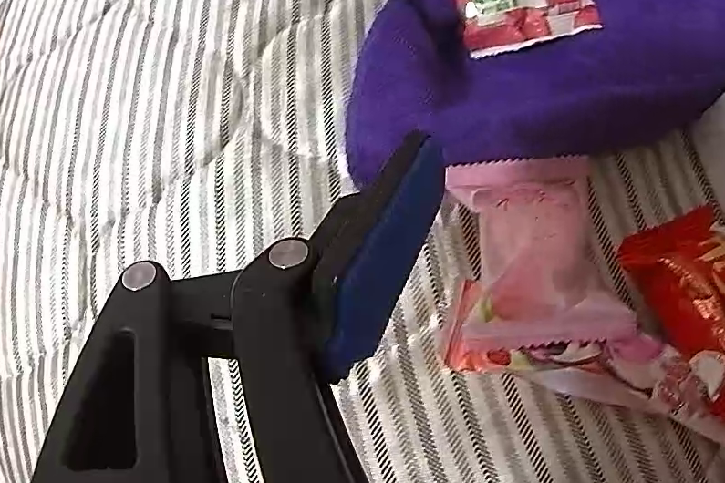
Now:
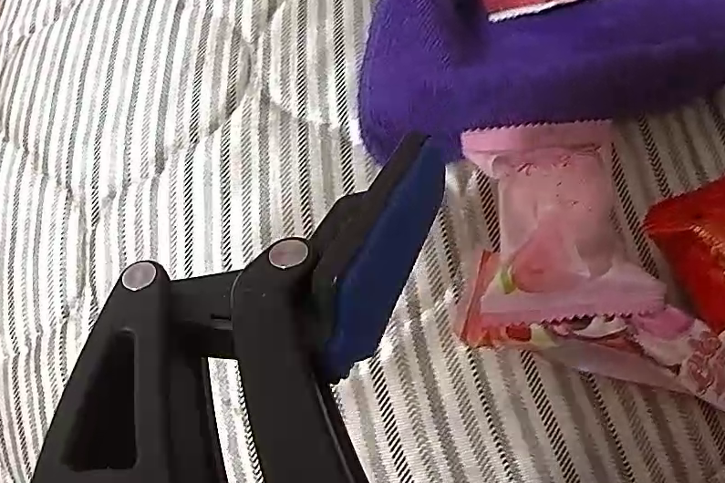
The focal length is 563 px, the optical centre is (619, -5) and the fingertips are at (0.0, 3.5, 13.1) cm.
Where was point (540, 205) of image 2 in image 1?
[518, 238]
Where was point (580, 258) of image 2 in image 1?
[556, 288]
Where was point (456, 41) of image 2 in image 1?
[438, 82]
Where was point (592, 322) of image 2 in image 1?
[567, 348]
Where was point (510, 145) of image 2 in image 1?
[490, 180]
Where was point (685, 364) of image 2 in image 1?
[657, 388]
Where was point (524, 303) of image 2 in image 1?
[504, 330]
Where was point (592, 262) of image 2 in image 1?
[567, 293]
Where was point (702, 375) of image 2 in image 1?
[674, 397]
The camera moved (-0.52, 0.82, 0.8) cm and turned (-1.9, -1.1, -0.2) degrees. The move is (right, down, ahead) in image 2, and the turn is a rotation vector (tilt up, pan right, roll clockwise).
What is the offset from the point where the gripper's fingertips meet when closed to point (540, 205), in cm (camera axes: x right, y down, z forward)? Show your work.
Match in image 1: (518, 238)
Lens distortion: too large to triangulate
Estimated depth ≈ 15.2 cm
Right of the camera ≈ -2.3 cm
Down from the camera ≈ 6.0 cm
Offset = (right, down, depth) - fingertips = (-2.3, 6.0, 15.2) - (0.0, 3.5, 13.1) = (-2.3, 2.5, 2.1) cm
Between the fingers? no
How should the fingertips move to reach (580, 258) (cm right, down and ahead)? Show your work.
Match in image 1: (556, 288)
Lens distortion: too large to triangulate
Estimated depth ≈ 14.6 cm
Right of the camera ≈ -1.1 cm
Down from the camera ≈ 7.4 cm
Offset = (right, down, depth) - fingertips = (-1.1, 7.4, 14.6) - (0.0, 3.5, 13.1) = (-1.1, 3.9, 1.5) cm
Between the fingers? no
